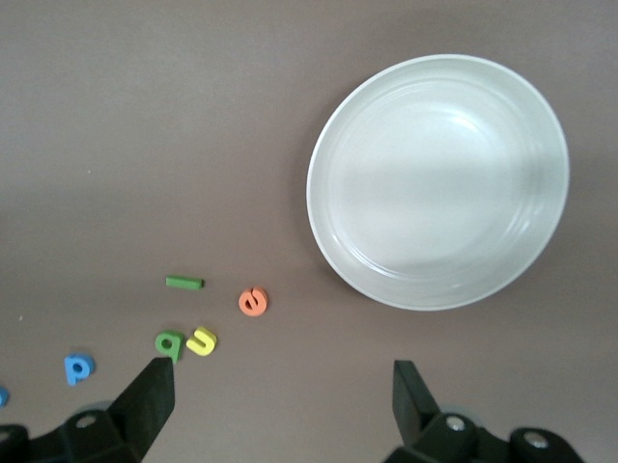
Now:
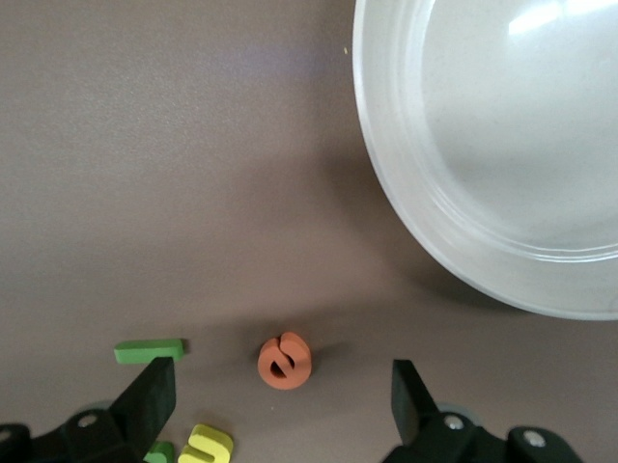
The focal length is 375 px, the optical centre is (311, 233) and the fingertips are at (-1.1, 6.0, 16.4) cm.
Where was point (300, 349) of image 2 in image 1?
[262, 296]
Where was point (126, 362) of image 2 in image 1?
[171, 285]
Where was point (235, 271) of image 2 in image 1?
[236, 249]
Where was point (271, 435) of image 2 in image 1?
[238, 339]
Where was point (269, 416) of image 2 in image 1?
[240, 329]
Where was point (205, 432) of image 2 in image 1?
[203, 331]
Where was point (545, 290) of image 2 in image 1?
[381, 290]
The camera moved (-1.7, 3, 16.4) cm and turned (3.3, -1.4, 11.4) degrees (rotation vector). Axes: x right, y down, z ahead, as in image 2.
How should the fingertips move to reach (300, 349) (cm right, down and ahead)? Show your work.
Same point in image 1: (262, 296)
Lens distortion: small
Corrected for the turn = (262, 296) rotated by (-3.3, 1.4, -11.4) degrees = (286, 326)
Parallax in y = 326 - 349 = -23 px
Pixels from centre = 326 - 233 = 93 px
Depth = (focal length × move down - pixels from centre × move ahead) / parallax = (375 × 3 - 93 × 16.4) / (-23) = (1125 - 1525.2) / (-23) = -400.2 / (-23) = 17.4 cm
Right of the camera = (x - centre x) × depth / focal length = (300 - 311) × 17.4 / 375 = -0.5 cm
Down from the camera = (y - centre y) × depth / focal length = (349 - 233) × 17.4 / 375 = 5.4 cm
Offset = (right, down, depth) - fingertips = (-0.5, 5.4, 17.4) - (-1.1, 6.0, 16.4) = (0.6, -0.6, 1.0) cm
Would the fingertips close on that exact spot? maybe
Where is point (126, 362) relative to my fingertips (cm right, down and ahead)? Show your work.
Same point in image 1: (171, 285)
Lens distortion: small
Corrected for the turn = (171, 285) rotated by (-3.3, 1.4, -11.4) degrees = (195, 333)
Parallax in x = 195 - 126 = 69 px
Pixels from centre = 195 - 311 = -116 px
Depth = (focal length × move right - pixels from centre × move ahead) / parallax = (375 × (-1.7) - (-116) × 16.4) / 69 = (-637.5 - (-1902.4)) / 69 = 1264.9 / 69 = 18.3 cm
Right of the camera = (x - centre x) × depth / focal length = (126 - 311) × 18.3 / 375 = -9.0 cm
Down from the camera = (y - centre y) × depth / focal length = (362 - 233) × 18.3 / 375 = 6.3 cm
Offset = (right, down, depth) - fingertips = (-9.0, 6.3, 18.3) - (-1.1, 6.0, 16.4) = (-7.9, 0.3, 1.9) cm
Would the fingertips close on that exact spot? no
